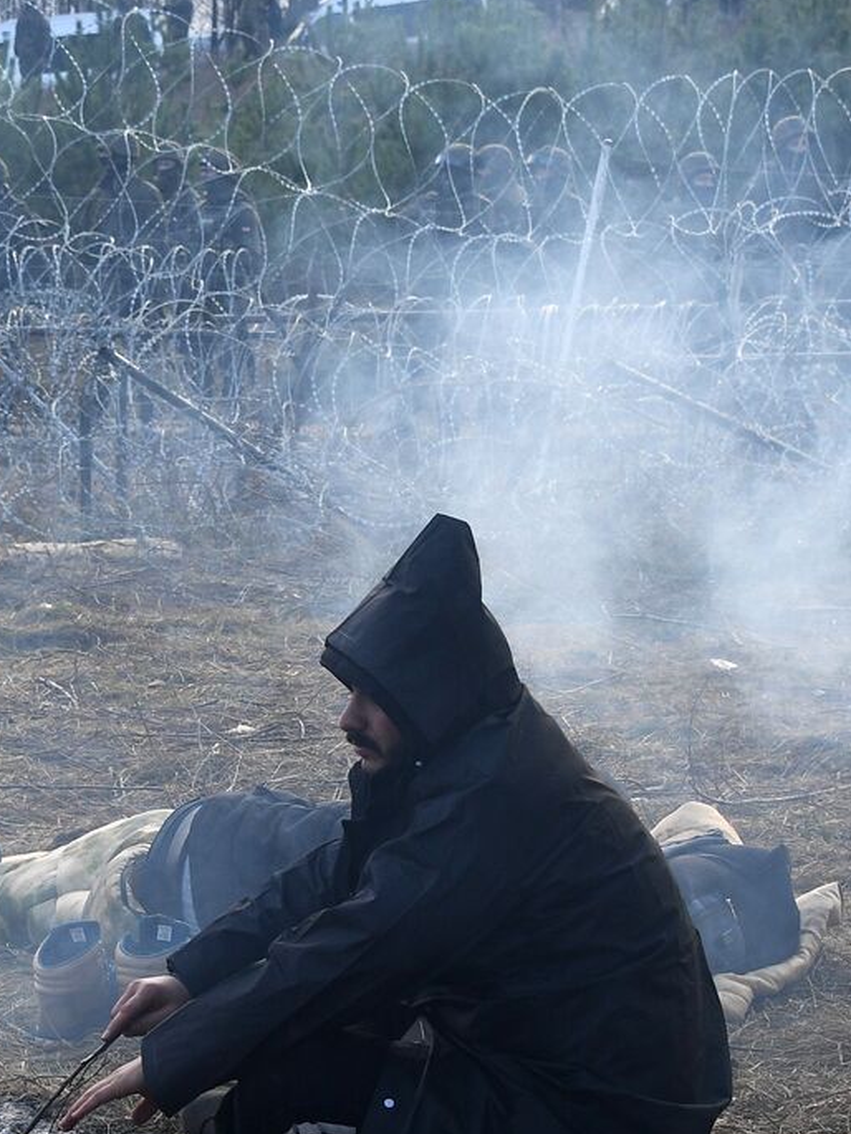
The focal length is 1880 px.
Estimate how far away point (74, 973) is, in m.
4.371
